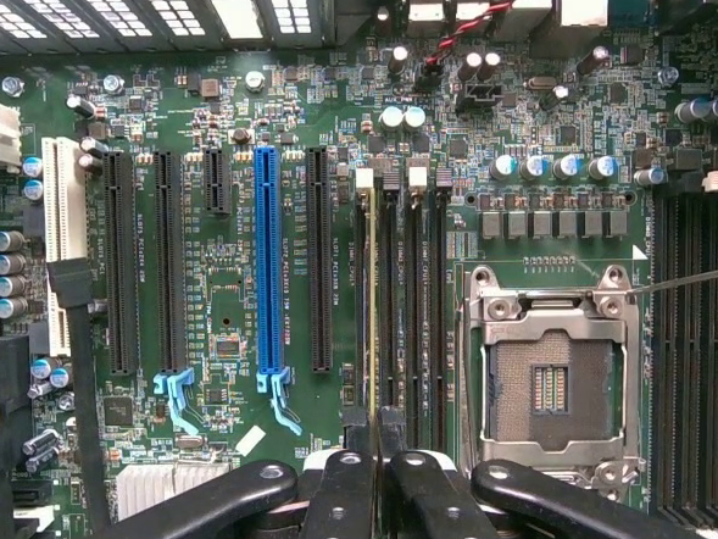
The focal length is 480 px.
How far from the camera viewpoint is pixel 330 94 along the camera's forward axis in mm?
199

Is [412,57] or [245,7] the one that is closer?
[245,7]

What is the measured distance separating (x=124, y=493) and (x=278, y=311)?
98 mm

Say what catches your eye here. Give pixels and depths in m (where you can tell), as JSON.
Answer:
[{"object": "ram", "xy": [373, 288]}, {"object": "motherboard", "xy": [215, 277], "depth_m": 0.200}, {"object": "empty processor socket", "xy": [556, 382], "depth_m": 0.202}]

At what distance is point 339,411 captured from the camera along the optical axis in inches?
7.98

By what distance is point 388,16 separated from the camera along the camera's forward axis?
18.8 cm

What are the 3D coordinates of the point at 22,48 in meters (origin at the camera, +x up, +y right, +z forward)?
(0.089, -0.136, 0.189)

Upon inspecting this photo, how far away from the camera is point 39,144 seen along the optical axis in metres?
0.20

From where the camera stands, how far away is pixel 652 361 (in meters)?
0.20

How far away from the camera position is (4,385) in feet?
0.60

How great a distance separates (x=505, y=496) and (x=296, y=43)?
17.8 cm

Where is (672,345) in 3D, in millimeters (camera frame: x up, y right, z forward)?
(-32, 132, 204)

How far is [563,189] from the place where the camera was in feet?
0.66

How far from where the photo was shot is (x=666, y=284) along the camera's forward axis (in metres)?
0.18

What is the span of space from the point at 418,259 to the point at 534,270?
49mm

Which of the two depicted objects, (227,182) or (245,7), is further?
(227,182)
